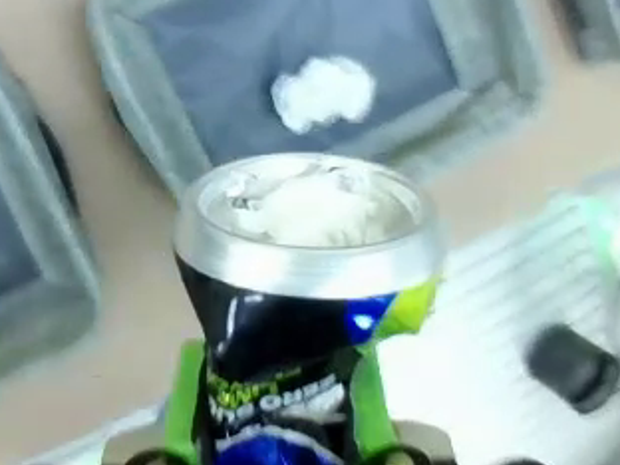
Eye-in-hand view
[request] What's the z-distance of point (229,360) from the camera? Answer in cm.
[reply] Approx. 12.1cm
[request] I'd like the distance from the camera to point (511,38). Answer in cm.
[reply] Approx. 52.2cm
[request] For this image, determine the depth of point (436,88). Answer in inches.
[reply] Approx. 22.2in
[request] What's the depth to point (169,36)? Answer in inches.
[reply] Approx. 19.2in
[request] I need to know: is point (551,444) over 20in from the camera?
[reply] Yes
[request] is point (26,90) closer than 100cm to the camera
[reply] Yes
